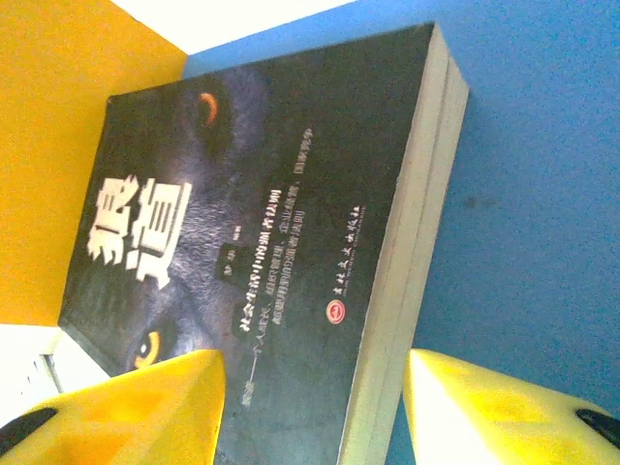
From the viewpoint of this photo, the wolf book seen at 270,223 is 13 centimetres away.
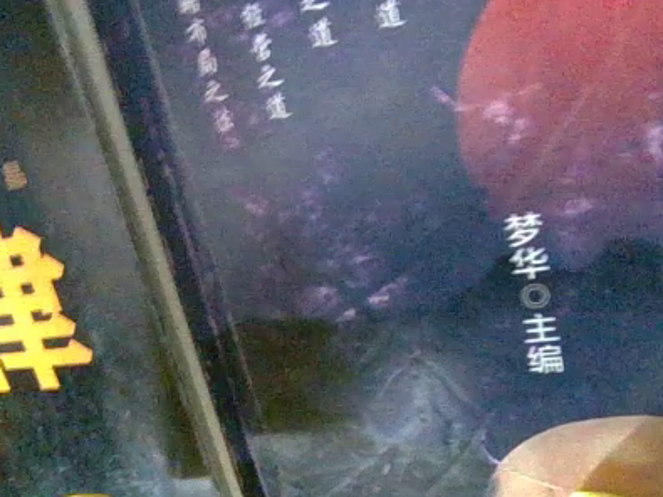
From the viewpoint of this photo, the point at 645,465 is 8 centimetres away.
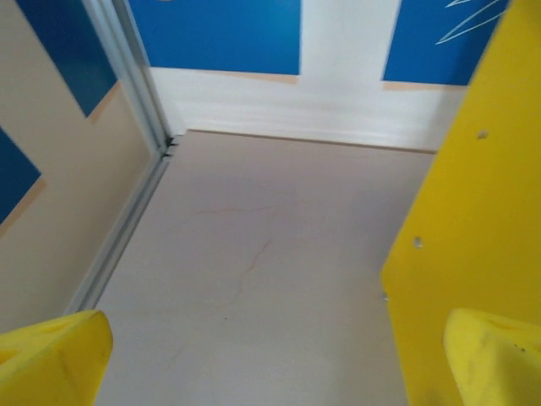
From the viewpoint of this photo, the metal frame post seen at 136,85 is 54 centimetres away.
